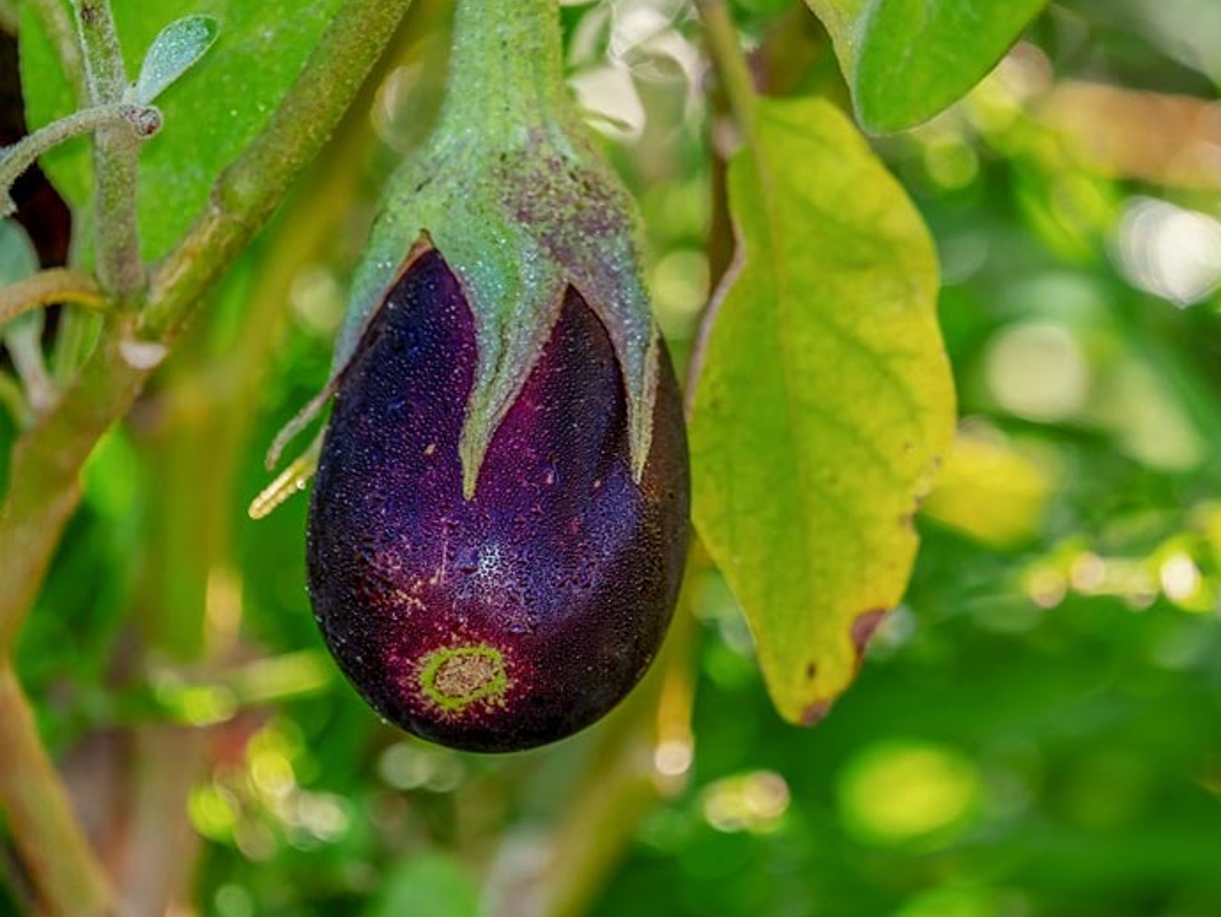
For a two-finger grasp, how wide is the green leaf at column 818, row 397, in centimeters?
5.1 centimeters.
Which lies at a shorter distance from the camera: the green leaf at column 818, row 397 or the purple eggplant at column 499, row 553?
The purple eggplant.
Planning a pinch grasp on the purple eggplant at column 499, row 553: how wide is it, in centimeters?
6.6 centimeters.
